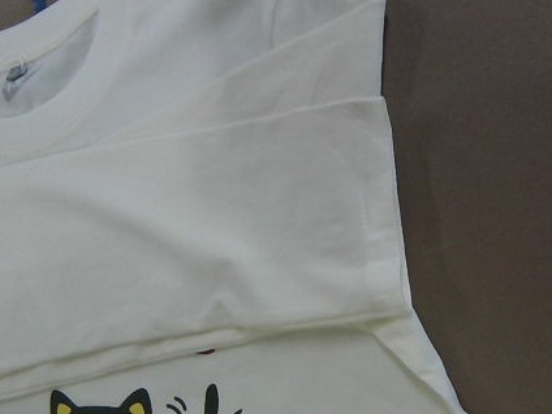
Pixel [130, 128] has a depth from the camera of 39.1 cm.
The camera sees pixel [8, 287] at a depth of 42.7 cm.
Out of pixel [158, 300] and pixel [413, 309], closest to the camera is pixel [413, 309].
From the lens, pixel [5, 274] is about 42.8 cm away.
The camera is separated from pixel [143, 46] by 38.8 cm.
